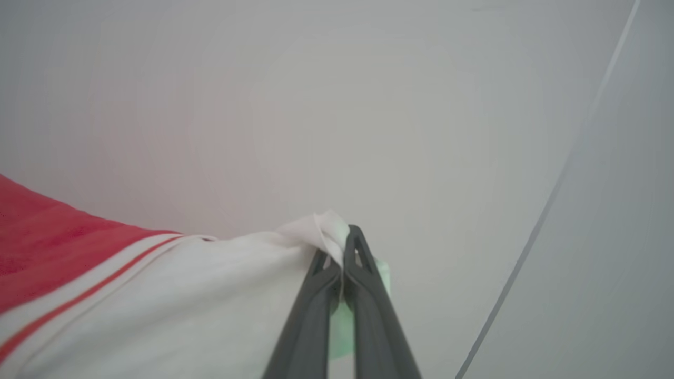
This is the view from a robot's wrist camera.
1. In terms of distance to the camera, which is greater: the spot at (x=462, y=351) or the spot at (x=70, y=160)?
The spot at (x=462, y=351) is further.
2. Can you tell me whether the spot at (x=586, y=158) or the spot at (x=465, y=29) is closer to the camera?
The spot at (x=465, y=29) is the nearer one.
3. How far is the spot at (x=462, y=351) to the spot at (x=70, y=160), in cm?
51.4cm
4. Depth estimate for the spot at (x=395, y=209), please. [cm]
Approximately 30.1cm.
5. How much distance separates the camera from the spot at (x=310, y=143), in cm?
28.9cm, roughly.
